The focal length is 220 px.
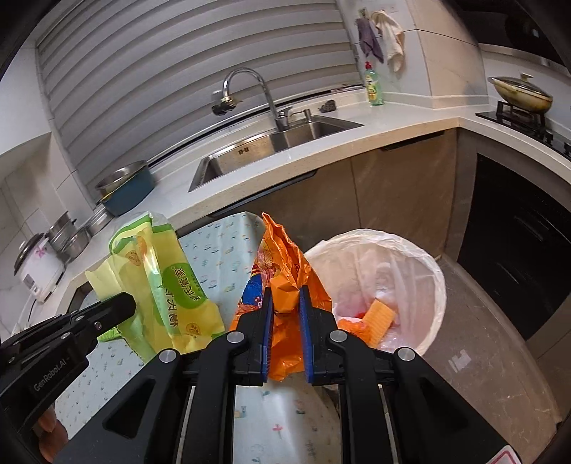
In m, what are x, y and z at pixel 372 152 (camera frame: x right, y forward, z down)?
(0.239, 0.555, -0.244)

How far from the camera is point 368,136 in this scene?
512 mm

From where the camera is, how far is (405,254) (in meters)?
0.319

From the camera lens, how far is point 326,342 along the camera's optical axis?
7.7 cm

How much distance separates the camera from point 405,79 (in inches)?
26.31

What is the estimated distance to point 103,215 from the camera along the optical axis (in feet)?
2.453

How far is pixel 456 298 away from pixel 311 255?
944mm

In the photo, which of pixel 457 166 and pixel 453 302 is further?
pixel 453 302

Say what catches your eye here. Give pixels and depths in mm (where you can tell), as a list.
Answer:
- white-lined trash bin (425, 264): 284 mm
- rice cooker (38, 268)
- crumpled orange snack bag (282, 264): 123 mm

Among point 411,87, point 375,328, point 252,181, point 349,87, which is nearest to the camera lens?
point 375,328

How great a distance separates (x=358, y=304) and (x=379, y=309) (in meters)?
0.059

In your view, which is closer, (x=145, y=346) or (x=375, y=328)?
(x=145, y=346)

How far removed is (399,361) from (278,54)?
46.68 inches

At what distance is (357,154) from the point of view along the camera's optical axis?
0.547 metres

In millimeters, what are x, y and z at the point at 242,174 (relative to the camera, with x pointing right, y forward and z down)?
(-112, 539, -166)

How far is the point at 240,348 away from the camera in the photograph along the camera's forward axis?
0.072 m

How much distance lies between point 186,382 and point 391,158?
0.691m

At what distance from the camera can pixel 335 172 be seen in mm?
564
